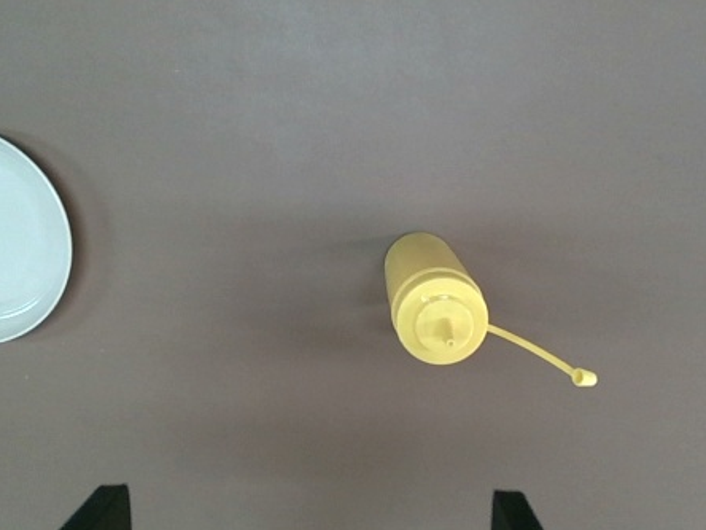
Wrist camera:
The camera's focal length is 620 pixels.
Q1. Quick sanity check: the spot at (x=546, y=398) more than 13 inches out from the camera?
A1. Yep.

Q2. Guess how far the spot at (x=67, y=481) is from the lens. I need it in inches.
A2. 24.5

Q3. Give me the range from the camera to the spot at (x=299, y=175). I need it in inches.
A3. 21.6

Q4. Estimate depth: the spot at (x=280, y=260). I need it in inches.
A4. 22.3

